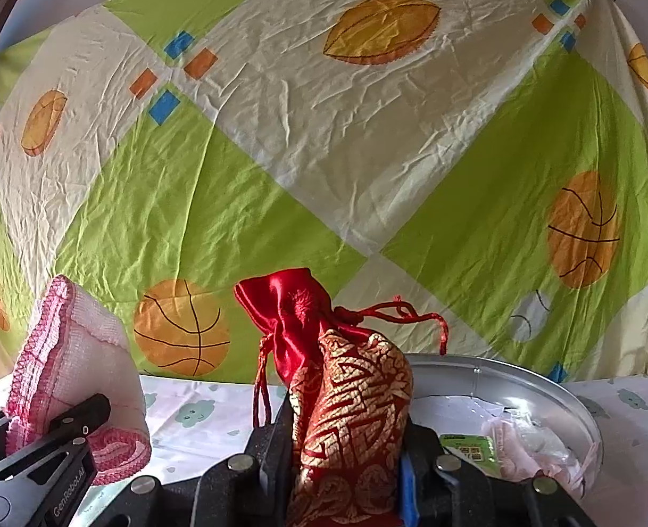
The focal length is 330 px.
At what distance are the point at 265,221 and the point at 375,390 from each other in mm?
296

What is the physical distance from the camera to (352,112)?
1.124 ft

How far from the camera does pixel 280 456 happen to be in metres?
0.074

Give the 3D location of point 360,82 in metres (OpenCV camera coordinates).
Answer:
(0.039, -0.212, 0.338)

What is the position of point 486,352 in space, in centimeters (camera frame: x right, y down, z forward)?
(21.3, 11.1, 37.8)

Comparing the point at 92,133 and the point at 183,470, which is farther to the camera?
the point at 92,133

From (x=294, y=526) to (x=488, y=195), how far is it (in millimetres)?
389

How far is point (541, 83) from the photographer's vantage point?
12.30 inches

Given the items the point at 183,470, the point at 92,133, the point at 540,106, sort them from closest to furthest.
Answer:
the point at 183,470 → the point at 540,106 → the point at 92,133

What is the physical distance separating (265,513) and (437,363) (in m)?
0.329

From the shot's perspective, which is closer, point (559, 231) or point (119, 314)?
point (559, 231)

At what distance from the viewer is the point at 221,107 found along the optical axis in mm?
352

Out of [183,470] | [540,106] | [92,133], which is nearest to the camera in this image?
[183,470]

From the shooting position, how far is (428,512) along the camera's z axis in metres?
0.055

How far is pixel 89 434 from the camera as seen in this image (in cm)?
13.9

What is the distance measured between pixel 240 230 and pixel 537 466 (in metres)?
0.372

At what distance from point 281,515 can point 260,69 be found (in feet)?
1.370

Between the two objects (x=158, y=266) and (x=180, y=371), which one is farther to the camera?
(x=180, y=371)

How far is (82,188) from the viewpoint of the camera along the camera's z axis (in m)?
0.380

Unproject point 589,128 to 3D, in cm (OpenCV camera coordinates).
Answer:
(36.5, -21.3, 32.0)

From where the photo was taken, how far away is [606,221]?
329mm

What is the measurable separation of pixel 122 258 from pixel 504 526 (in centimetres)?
46.5

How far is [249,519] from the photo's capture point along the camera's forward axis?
2.27 inches
